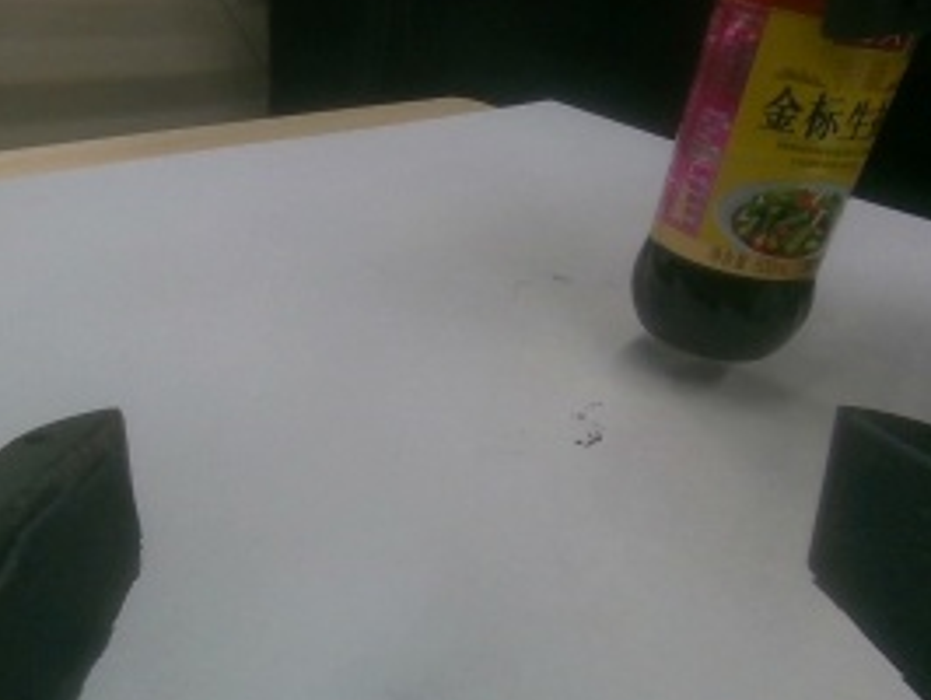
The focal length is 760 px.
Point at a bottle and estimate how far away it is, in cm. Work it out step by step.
Location: (761, 183)
Edges: (676, 139), (847, 192)
Size in the image = sqrt((847 - 676)**2 + (192 - 139)**2) = 179 px
Actual size ~ 5.8 cm
Depth = focal length * actual size / size in the image = 760 * 5.8 / 179 = 24.6 cm
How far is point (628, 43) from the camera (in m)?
0.846
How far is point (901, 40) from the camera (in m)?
0.223
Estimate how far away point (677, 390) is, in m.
0.294
